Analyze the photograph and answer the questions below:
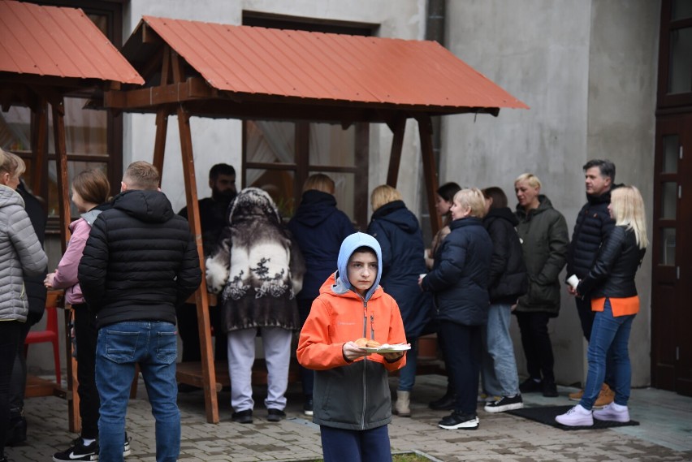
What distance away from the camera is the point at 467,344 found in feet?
26.0

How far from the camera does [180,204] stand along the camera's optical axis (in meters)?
10.2

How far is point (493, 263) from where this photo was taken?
855cm

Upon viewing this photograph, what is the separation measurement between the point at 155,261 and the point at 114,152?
472 centimetres

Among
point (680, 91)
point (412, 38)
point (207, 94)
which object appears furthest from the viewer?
point (412, 38)

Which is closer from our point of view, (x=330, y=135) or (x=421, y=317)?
(x=421, y=317)

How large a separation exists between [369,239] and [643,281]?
18.5ft

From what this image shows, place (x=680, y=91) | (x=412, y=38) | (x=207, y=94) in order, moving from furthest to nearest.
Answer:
(x=412, y=38)
(x=680, y=91)
(x=207, y=94)

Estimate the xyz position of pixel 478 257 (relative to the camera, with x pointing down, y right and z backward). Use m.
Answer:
(0.20, 0.97, -7.89)

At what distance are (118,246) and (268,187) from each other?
17.5 ft

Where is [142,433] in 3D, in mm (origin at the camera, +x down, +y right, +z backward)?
(1398, -1407, -7445)

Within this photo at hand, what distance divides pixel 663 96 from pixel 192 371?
16.0ft

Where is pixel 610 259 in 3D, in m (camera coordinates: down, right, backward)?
(0.20, 1.89, -7.71)

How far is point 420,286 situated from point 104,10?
4200 millimetres

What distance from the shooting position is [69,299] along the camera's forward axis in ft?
21.0

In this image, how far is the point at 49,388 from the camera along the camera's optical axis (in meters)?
7.65

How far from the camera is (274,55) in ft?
26.8

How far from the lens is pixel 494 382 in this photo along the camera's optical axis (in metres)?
8.83

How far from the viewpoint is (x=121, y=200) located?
574cm

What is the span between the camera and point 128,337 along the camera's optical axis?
18.5 ft

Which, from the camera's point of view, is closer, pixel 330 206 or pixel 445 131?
pixel 330 206

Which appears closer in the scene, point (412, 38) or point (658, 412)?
point (658, 412)

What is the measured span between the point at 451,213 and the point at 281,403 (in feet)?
6.37
